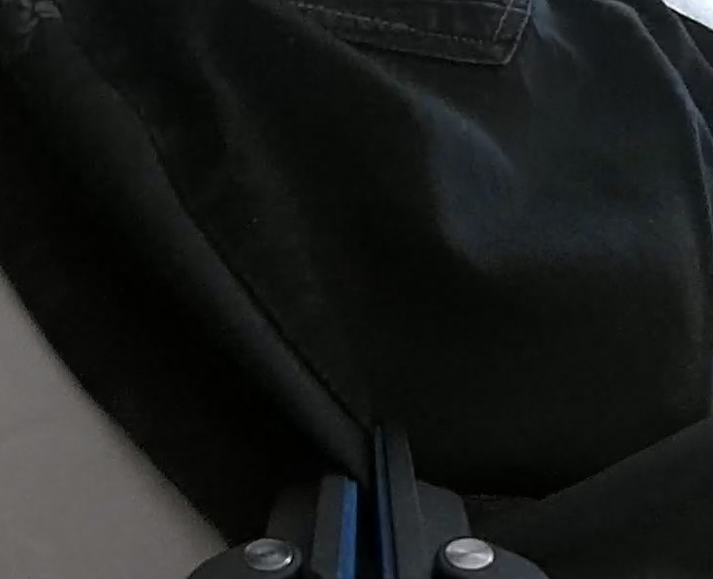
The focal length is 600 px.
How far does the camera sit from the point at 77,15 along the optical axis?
0.114m

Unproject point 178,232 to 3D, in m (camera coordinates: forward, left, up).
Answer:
(0.105, 0.032, 0.010)

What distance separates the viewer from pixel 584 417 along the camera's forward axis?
0.117 m

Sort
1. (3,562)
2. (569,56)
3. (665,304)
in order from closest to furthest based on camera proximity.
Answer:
(3,562)
(665,304)
(569,56)

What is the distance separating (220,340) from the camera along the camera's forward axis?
0.106m

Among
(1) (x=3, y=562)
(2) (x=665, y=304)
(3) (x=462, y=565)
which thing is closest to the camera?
(3) (x=462, y=565)

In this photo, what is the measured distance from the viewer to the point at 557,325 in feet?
0.384

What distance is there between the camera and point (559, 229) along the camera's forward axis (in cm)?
12.4

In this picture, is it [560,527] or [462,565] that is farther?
[560,527]

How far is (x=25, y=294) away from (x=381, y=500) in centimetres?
8.8

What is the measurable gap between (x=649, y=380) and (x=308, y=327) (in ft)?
0.245

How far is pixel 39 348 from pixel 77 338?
1.1cm

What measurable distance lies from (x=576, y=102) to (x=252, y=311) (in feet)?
0.331

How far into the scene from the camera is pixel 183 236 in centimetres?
10.5

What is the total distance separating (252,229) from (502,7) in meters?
0.092

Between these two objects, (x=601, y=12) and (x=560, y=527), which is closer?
(x=560, y=527)

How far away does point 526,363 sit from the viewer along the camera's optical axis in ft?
0.382

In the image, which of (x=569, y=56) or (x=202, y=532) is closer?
(x=202, y=532)

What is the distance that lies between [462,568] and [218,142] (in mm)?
89

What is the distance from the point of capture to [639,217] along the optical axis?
0.423ft

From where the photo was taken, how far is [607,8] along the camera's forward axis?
157mm

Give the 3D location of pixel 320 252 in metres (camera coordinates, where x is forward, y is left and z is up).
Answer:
(0.115, 0.007, 0.007)

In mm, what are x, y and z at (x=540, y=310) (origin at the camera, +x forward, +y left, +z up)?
(117, -37, -4)
